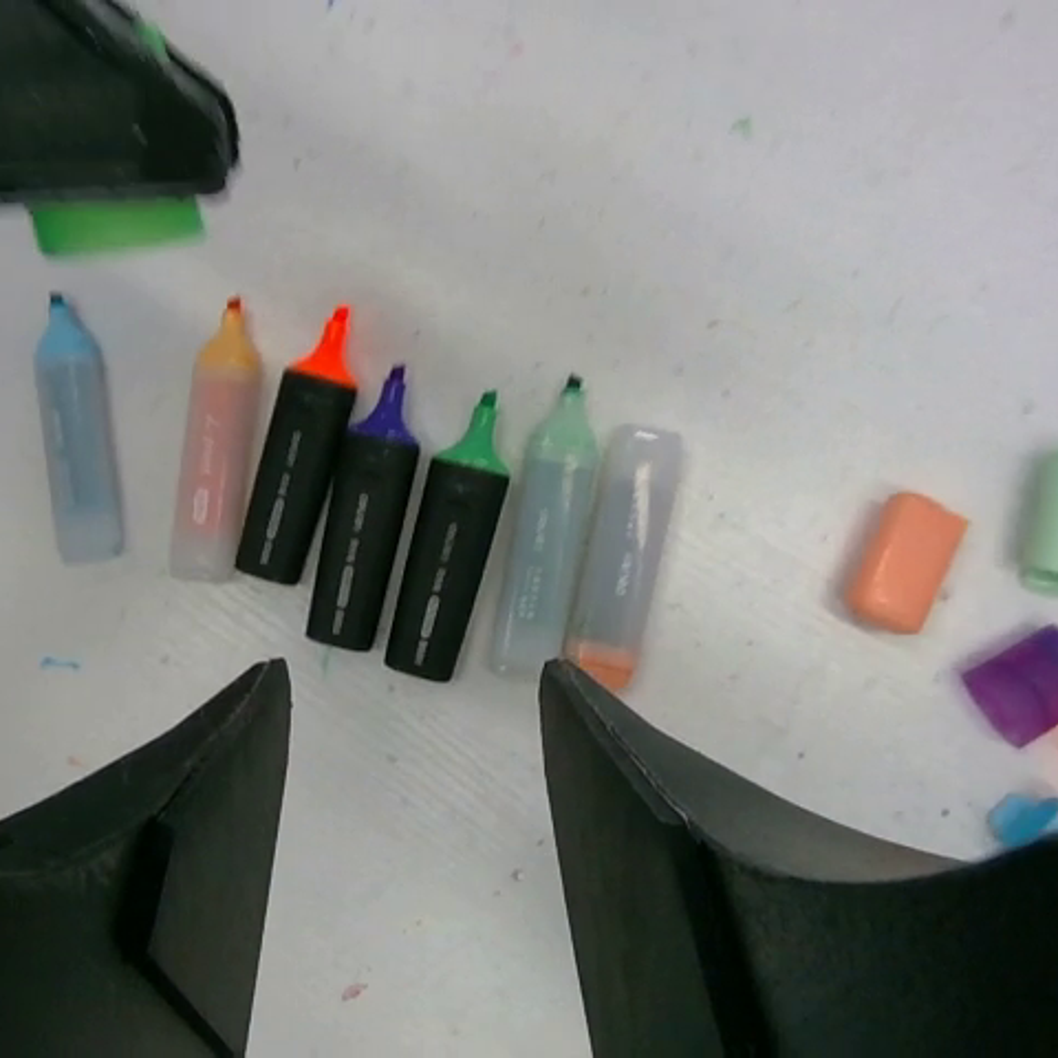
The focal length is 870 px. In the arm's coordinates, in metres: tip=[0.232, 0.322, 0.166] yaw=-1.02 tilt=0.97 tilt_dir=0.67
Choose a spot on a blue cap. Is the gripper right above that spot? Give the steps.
Blue cap: pixel (386, 424)
Where the gripper would land: (492, 633)
Gap right in the image ≈ -0.035 m
Gap up in the image ≈ 0.071 m
Image right, in the arm's axes = (cos(yaw), sin(yaw)) = (cos(-1.02), sin(-1.02)) = (0.523, -0.852)
Image up, in the arm's axes = (-sin(yaw), cos(yaw)) = (0.852, 0.523)
Move = gap right × image right + gap up × image up = -0.035 × (0.523, -0.852) + 0.071 × (0.852, 0.523) = (0.042, 0.067) m
Goal = tip + move = (0.232, 0.322) + (0.042, 0.067) = (0.274, 0.389) m
Length of the move = √(0.042² + 0.067²) = 0.079 m
Lined up (within 0.02 m)? 0.079 ≥ 0.02, so no
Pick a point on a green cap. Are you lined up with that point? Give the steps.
Green cap: pixel (474, 452)
Where the gripper would land: (492, 633)
Gap right in the image ≈ -0.005 m
Gap up in the image ≈ 0.059 m
Image right, in the arm's axes = (cos(yaw), sin(yaw)) = (cos(-1.02), sin(-1.02)) = (0.523, -0.852)
Image up, in the arm's axes = (-sin(yaw), cos(yaw)) = (0.852, 0.523)
Move = gap right × image right + gap up × image up = -0.005 × (0.523, -0.852) + 0.059 × (0.852, 0.523) = (0.048, 0.035) m
Goal = tip + move = (0.232, 0.322) + (0.048, 0.035) = (0.280, 0.357) m
Length of the move = √(0.048² + 0.035²) = 0.059 m
Lined up (within 0.02 m)? 0.059 ≥ 0.02, so no
